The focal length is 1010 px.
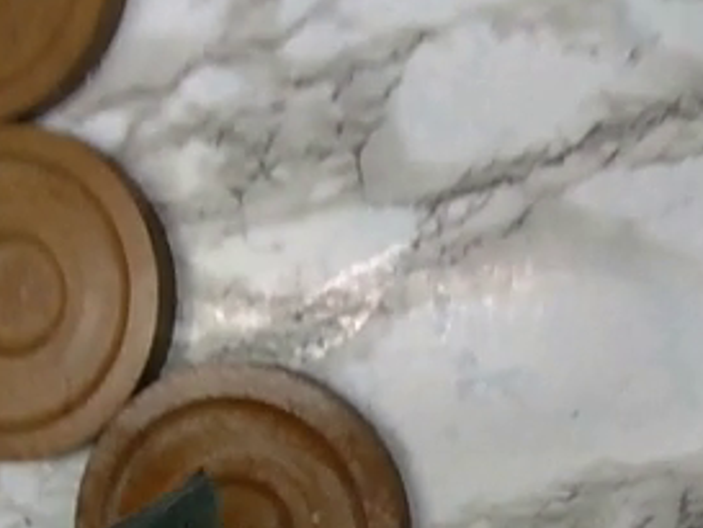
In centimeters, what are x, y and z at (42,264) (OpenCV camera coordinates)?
(-9.9, 0.1, 35.3)

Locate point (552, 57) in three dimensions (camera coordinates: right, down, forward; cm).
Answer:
(6.0, -6.2, 30.5)

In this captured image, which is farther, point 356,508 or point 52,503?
point 52,503

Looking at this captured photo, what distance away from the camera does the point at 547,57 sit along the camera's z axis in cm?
30.5

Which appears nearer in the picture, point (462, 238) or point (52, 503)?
point (462, 238)

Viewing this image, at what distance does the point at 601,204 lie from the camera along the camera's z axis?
29.6 cm

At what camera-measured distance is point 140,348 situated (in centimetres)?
33.3

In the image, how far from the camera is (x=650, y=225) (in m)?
0.290

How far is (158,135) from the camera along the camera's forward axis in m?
0.349

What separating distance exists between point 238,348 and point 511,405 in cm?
9.0

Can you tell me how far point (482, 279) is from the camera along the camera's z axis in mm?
307

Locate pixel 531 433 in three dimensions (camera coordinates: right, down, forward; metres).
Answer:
(0.054, 0.051, 0.298)

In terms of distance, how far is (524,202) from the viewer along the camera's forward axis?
0.998 ft

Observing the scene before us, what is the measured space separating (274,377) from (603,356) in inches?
3.96

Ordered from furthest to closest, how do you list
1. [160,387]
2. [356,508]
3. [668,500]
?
[160,387], [356,508], [668,500]

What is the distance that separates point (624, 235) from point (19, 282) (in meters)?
0.198

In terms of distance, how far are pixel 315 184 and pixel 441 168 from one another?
4.1cm

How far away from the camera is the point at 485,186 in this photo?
309 mm

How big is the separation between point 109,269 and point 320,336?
7.1cm

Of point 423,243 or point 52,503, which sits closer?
point 423,243

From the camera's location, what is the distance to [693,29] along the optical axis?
0.290 m

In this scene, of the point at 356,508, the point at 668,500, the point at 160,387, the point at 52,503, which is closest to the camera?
the point at 668,500

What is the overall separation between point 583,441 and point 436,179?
0.300 feet
